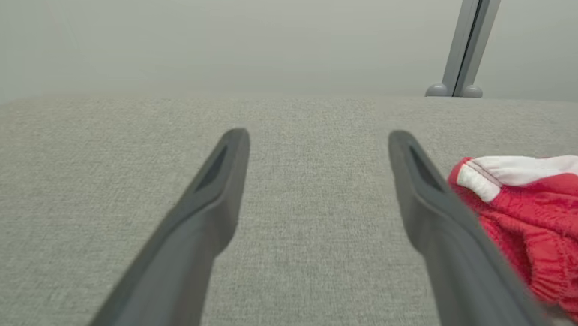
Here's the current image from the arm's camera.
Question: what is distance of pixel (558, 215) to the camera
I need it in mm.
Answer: 189

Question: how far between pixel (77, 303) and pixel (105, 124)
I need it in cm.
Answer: 18.8

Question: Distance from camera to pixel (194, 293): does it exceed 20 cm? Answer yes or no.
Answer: no

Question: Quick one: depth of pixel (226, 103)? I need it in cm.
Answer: 38.1

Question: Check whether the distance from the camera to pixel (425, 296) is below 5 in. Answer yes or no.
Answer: no

